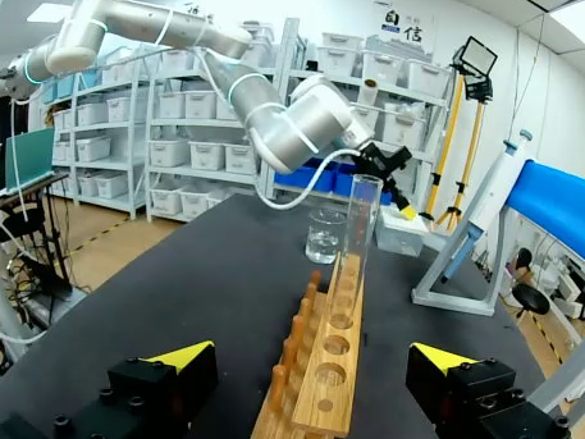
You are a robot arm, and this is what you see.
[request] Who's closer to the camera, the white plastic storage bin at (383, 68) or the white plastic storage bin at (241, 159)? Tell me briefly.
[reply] It looks like the white plastic storage bin at (383, 68) is nearer.
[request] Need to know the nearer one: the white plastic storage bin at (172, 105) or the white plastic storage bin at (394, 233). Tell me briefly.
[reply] That's the white plastic storage bin at (394, 233).
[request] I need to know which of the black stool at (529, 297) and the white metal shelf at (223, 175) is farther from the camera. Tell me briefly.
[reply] The white metal shelf is the more distant one.
